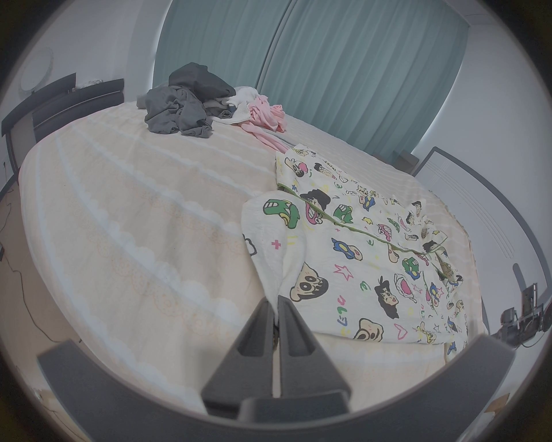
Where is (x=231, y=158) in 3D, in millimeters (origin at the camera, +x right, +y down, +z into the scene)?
(-85, -121, 267)

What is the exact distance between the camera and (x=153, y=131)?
254mm

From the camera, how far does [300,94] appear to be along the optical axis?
3.695 feet

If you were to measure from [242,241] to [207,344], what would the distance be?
0.318 feet

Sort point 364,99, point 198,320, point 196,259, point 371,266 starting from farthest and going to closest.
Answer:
point 364,99 → point 371,266 → point 196,259 → point 198,320

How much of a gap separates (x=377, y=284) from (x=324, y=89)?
1.595 m

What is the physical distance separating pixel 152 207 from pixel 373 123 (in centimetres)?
176.0

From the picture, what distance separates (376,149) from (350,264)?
1780 mm

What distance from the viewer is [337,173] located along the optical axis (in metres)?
0.363

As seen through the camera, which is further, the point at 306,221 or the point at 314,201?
the point at 314,201

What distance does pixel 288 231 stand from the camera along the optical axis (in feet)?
0.445

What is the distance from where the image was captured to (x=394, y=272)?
0.594 feet

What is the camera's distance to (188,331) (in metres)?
0.083

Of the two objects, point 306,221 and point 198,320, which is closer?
point 198,320

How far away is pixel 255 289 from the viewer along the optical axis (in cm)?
12.2

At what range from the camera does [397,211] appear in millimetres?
352

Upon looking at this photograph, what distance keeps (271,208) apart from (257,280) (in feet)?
0.226

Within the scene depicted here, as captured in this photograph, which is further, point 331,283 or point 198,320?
point 331,283

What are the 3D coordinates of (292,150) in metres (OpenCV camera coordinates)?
(0.042, -0.178, 0.349)

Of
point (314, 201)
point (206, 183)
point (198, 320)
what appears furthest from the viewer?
point (314, 201)

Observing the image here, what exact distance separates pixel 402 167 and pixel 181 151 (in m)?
1.785

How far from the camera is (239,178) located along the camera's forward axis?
23.1 centimetres

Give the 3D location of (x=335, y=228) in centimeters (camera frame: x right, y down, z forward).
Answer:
(9.2, 1.1, 21.7)
